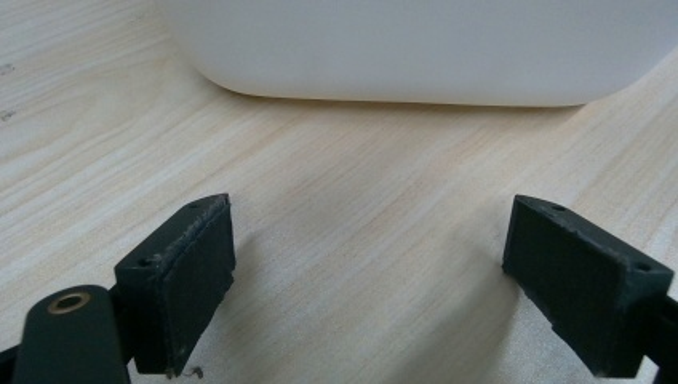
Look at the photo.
[INFO] depth to the spot at column 114, row 111 (centimeters): 16.5
[INFO] estimated 3D distance, the spot at column 387, row 367 to the spot at column 72, row 253 (centimeters): 12.5
[INFO] bin pixel: column 416, row 48
